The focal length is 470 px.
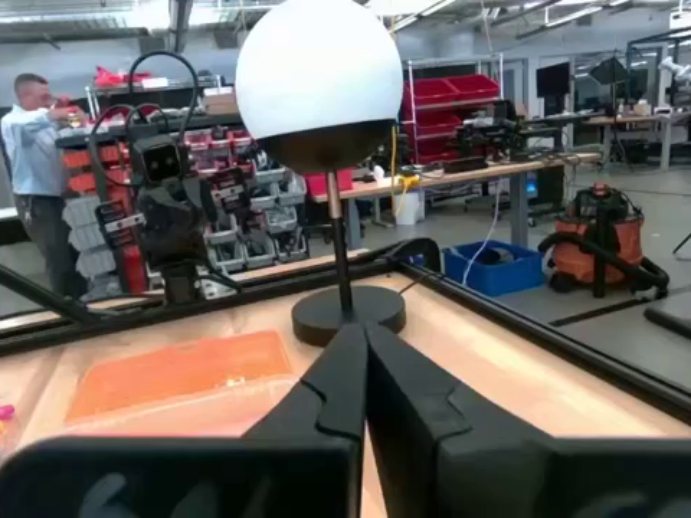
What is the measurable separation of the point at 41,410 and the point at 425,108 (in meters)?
3.86

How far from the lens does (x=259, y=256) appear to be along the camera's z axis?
2.43 meters

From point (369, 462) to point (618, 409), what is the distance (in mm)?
222

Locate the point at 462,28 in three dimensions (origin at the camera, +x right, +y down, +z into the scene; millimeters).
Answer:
(1336, -2656, 5421)

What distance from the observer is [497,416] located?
6.4cm

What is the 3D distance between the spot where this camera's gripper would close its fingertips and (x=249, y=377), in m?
0.41

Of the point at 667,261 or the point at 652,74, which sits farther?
the point at 652,74

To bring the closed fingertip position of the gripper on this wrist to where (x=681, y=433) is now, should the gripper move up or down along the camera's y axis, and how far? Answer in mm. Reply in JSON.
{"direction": "down", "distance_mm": 118}

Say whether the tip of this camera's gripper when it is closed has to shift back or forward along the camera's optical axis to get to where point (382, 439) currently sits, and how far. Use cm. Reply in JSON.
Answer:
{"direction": "back", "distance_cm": 2.4}

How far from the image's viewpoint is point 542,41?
217.82 inches

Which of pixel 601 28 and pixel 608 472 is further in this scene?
pixel 601 28

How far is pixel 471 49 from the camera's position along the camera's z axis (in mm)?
5489

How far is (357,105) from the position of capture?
0.51 metres

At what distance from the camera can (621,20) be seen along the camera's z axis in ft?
18.45

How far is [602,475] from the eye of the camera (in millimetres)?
36

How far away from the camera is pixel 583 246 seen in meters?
2.78

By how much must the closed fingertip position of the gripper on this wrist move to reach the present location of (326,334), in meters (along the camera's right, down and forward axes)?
(-0.029, 0.075, 0.469)

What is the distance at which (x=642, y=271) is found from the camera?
2.80m

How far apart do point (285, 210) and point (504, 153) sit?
1871mm

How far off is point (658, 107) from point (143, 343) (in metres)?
6.44

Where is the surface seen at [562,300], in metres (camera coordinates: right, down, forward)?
(1.292, 0.246, 2.866)

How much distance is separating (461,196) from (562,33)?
7.713ft

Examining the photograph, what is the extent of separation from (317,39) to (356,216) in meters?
2.44

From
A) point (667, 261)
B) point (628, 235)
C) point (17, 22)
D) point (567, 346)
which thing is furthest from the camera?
point (17, 22)

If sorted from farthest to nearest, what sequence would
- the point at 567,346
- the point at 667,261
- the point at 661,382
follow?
the point at 667,261 > the point at 567,346 > the point at 661,382

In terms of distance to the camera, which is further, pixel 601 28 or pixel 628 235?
pixel 601 28

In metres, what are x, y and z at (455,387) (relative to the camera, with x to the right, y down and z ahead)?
(0.017, 0.020, 0.073)
